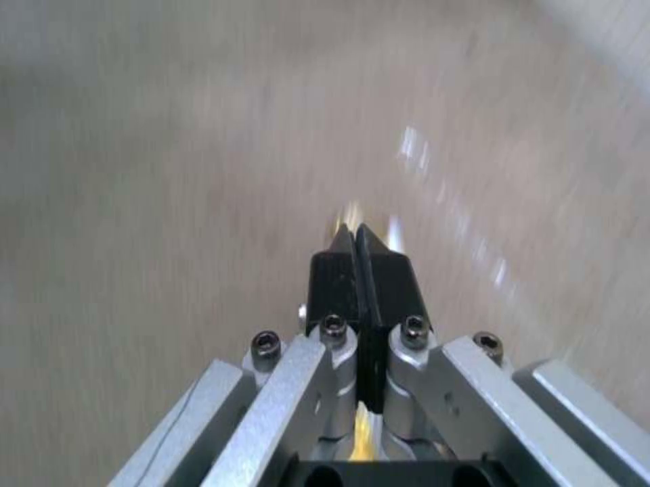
Q1. Compute the depth of the surface at (220, 351) in camera coordinates. (Unit: mm) Format: JSON
A1. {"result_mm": 226}

Q2. Give me the range from the camera to the surface at (150, 423). (Unit: mm) Format: JSON
A2. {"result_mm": 211}

Q3. If I'm looking through this camera, how far away is the surface at (275, 282) (mm)? Format: JSON
A3. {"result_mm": 251}

Q4. Estimate depth: the surface at (419, 331). (Unit: mm) Format: JSON
A4. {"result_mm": 92}

